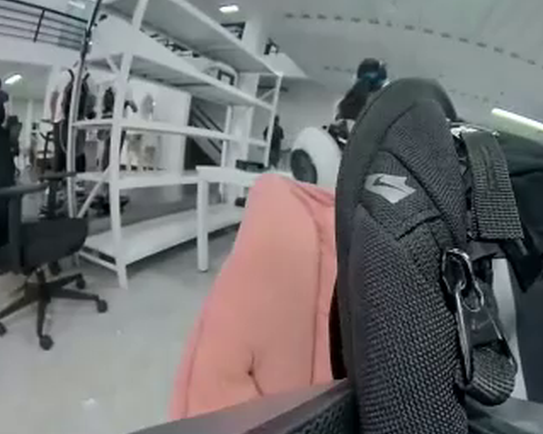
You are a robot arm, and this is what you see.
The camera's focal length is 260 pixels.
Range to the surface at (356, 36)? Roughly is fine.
3.49 metres
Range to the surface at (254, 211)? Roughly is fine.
0.43 metres
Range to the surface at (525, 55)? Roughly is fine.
1.99 metres
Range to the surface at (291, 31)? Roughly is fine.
3.85 metres
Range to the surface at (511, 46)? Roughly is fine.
2.02 metres
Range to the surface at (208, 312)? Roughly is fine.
0.35 metres
